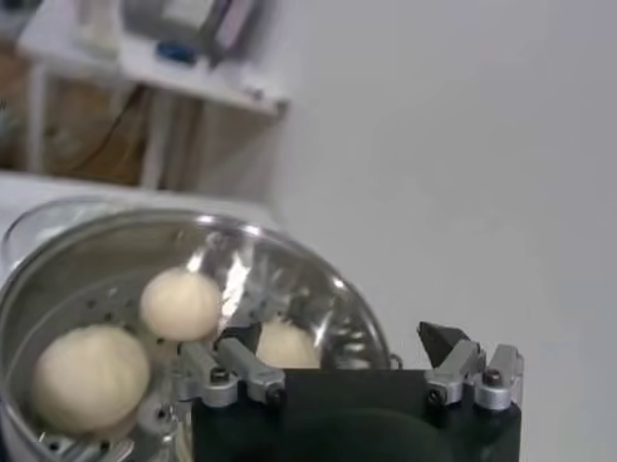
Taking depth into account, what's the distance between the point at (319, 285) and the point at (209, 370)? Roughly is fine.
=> about 11 in
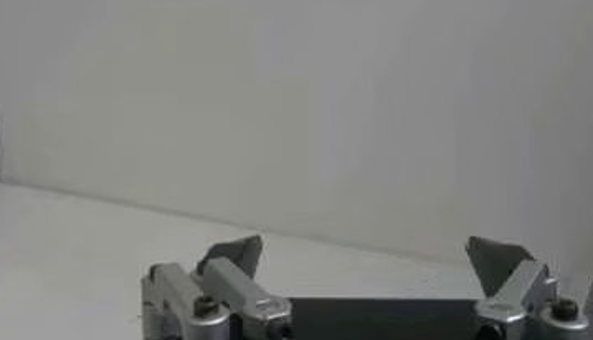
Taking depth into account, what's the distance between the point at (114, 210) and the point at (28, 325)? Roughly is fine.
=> about 8 in
